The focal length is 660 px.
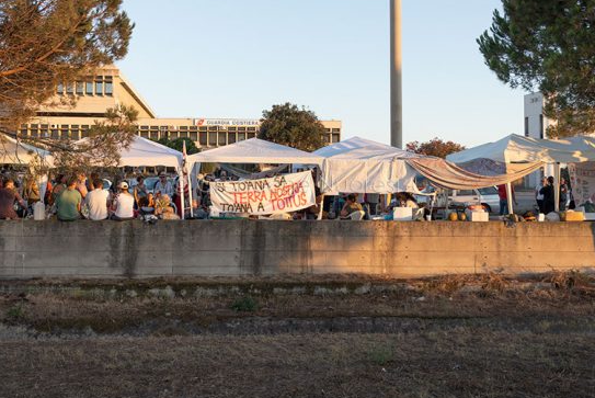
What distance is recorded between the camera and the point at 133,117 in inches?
510

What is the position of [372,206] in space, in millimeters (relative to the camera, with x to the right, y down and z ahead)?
(2180, 223, 19258)

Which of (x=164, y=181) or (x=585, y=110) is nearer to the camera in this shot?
(x=585, y=110)

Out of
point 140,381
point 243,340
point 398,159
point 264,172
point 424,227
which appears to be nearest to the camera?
point 140,381

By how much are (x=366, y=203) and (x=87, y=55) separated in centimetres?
902

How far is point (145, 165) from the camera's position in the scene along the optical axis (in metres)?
15.3

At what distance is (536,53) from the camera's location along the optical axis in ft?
56.3

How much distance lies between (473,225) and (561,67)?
4.01 m

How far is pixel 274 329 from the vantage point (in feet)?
33.8

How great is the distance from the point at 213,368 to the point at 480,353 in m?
3.03

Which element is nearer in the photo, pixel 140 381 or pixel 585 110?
pixel 140 381

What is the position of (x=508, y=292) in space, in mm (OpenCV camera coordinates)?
(4046, 1781, 12675)

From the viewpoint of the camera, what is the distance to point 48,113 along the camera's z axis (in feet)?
51.9

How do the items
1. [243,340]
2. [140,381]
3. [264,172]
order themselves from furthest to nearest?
1. [264,172]
2. [243,340]
3. [140,381]

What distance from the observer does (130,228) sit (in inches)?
506

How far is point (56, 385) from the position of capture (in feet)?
19.9

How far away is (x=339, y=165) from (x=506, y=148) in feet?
13.6

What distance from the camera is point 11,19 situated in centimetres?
1180

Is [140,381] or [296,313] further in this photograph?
[296,313]

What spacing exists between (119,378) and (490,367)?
3.72 metres

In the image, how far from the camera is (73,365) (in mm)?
6838

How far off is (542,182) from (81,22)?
14092 mm

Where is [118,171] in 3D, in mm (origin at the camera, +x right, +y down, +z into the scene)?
(-4092, -627, 14938)
